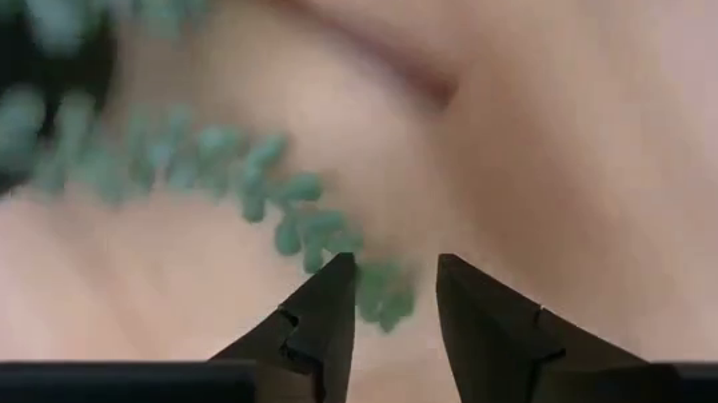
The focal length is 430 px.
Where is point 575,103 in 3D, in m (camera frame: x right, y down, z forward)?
(0.053, -0.024, 0.106)

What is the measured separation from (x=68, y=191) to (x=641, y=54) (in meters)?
0.175

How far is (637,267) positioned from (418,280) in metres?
0.057

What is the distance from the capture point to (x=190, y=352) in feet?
0.492

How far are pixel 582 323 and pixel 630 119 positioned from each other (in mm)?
55

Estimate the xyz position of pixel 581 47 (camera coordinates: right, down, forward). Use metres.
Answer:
(0.053, -0.037, 0.103)

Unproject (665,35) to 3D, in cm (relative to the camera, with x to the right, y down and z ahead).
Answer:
(7.1, -3.8, 9.9)

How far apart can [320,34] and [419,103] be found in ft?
0.107

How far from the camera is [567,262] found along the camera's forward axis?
11.5 centimetres

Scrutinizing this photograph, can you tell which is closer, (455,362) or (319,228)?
(455,362)

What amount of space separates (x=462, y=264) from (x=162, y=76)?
0.102 m

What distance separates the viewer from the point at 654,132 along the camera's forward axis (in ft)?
0.339

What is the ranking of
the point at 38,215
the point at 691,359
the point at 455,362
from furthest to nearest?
the point at 38,215
the point at 691,359
the point at 455,362

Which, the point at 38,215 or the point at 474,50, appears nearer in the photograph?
the point at 474,50

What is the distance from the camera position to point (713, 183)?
4.05 inches

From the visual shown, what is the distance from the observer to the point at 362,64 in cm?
11.6

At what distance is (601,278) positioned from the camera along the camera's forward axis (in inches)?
4.47

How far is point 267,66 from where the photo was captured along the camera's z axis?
122mm

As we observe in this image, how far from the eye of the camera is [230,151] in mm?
129

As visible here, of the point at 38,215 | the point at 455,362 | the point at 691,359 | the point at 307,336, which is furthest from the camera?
the point at 38,215

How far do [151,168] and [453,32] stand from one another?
0.327ft

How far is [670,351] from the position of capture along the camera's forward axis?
0.114 m
